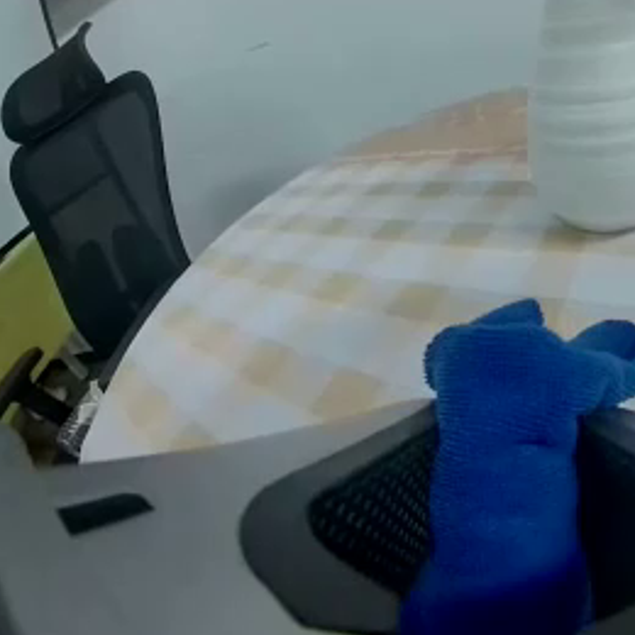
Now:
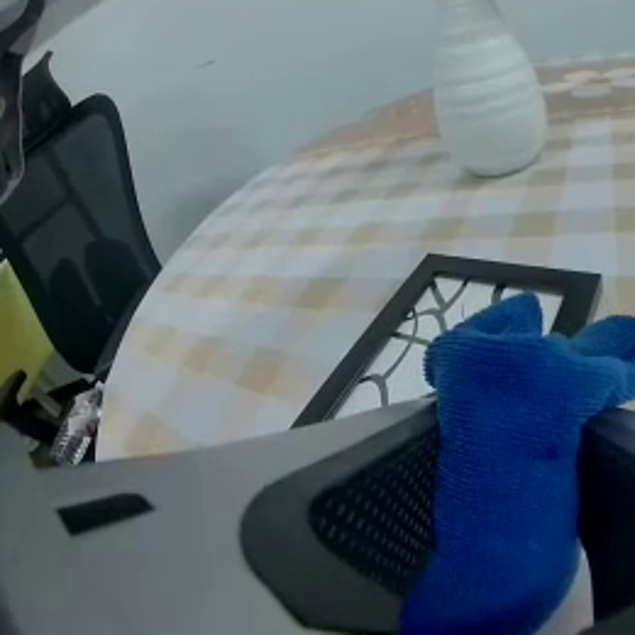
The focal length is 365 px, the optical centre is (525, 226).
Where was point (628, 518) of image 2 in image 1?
on the gripper
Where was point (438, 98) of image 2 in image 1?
[531, 118]
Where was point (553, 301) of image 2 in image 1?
out of view
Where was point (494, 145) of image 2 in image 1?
[607, 194]
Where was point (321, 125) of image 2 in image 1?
[376, 120]
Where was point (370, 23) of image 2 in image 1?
[435, 15]
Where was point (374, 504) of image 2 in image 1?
on the gripper
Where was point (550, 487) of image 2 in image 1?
on the gripper
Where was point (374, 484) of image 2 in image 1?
on the gripper
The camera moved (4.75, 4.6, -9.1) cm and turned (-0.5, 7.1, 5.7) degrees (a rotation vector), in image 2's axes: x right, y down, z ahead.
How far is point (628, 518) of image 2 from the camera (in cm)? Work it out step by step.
Match in image 1: it moves with the camera, so can't triangulate
Depth ≈ 7.3 cm
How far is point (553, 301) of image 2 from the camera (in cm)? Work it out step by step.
Match in image 1: out of view, so can't triangulate
Depth ≈ 18.6 cm
